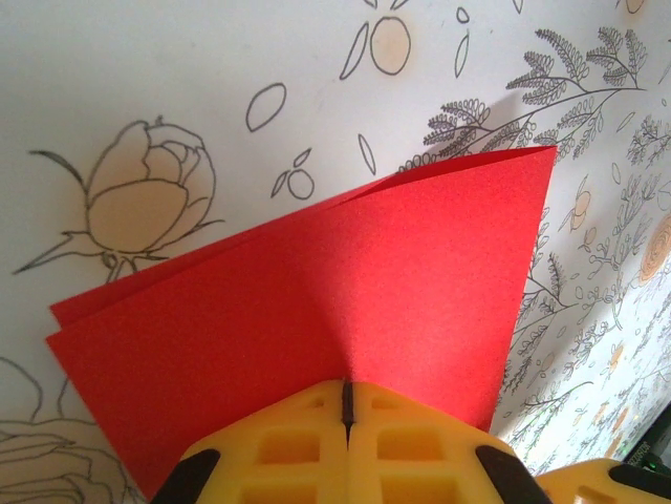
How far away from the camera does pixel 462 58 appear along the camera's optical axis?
3.17 inches

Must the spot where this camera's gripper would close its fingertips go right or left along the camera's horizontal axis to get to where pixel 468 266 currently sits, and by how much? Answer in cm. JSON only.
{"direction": "right", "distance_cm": 2.9}

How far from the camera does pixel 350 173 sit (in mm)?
74

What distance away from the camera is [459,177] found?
8.6 cm

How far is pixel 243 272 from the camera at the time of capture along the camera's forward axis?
6.7 cm

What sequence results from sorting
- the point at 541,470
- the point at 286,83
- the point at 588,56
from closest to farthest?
1. the point at 286,83
2. the point at 588,56
3. the point at 541,470

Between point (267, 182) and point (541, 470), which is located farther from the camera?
point (541, 470)

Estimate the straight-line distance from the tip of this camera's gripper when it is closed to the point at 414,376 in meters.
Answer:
0.020

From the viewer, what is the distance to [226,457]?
61mm

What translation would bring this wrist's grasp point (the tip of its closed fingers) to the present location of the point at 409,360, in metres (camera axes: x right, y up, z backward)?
(0.015, 0.008, -0.006)

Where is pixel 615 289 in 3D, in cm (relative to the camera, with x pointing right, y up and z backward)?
(12.8, -1.7, -18.7)

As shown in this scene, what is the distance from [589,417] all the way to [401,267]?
228 mm

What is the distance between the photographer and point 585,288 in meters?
0.164

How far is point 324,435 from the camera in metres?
0.067

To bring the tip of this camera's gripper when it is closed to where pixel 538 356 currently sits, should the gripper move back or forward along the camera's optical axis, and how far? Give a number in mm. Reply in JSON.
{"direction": "forward", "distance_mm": 66}

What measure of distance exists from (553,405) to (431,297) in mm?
141

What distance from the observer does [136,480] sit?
0.070 meters

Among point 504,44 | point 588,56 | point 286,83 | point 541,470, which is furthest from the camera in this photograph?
point 541,470

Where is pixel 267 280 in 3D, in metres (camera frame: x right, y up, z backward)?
(-0.012, -0.005, -0.070)

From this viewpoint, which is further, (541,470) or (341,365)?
(541,470)

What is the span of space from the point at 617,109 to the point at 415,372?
0.339 ft

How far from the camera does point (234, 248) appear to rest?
0.212ft

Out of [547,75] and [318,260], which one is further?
[547,75]

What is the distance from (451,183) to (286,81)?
0.135 feet

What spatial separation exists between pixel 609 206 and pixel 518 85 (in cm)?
8.4

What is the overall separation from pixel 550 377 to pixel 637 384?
6.94 inches

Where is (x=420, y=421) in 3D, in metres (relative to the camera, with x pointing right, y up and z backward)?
(0.014, -0.029, -0.070)
